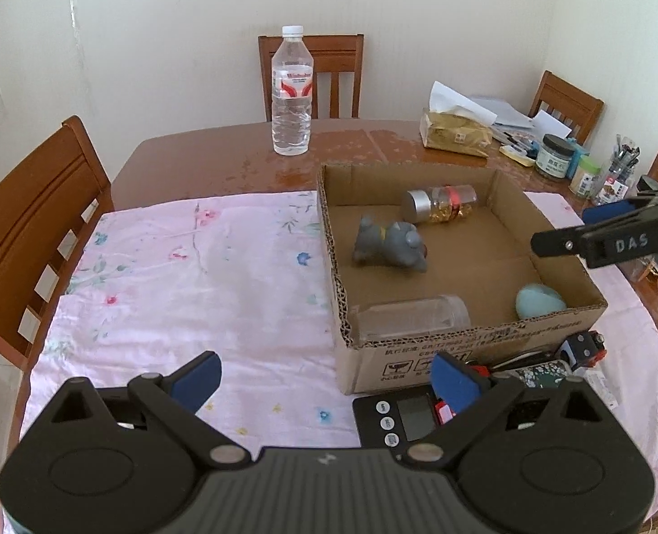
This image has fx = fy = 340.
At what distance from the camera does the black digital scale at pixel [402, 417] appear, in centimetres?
23 centimetres.

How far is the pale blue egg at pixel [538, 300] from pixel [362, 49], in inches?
45 inches.

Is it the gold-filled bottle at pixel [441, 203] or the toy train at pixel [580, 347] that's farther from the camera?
The gold-filled bottle.

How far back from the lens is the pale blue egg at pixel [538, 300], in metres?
0.28 metres.

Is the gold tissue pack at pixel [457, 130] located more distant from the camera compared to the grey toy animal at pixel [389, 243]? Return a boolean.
True

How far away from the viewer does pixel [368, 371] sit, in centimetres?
22 centimetres.

